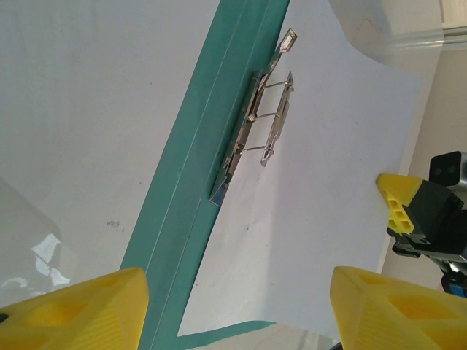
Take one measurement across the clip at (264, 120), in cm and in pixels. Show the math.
Real span ≈ 3.1 cm
Opposite edges: (240, 112), (282, 127)
Span in pixels = sqrt((282 - 240)^2 + (127 - 112)^2) = 45 px
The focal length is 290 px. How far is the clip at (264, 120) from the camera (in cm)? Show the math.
Depth = focal length * real span / span in pixels = 290 * 3.1 / 45 = 20.0 cm
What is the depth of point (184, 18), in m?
0.156
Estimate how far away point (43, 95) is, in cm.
11.5
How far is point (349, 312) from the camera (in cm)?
8.0
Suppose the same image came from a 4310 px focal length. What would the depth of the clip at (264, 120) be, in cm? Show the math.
Depth = focal length * real span / span in pixels = 4310 * 3.1 / 45 = 296.9 cm
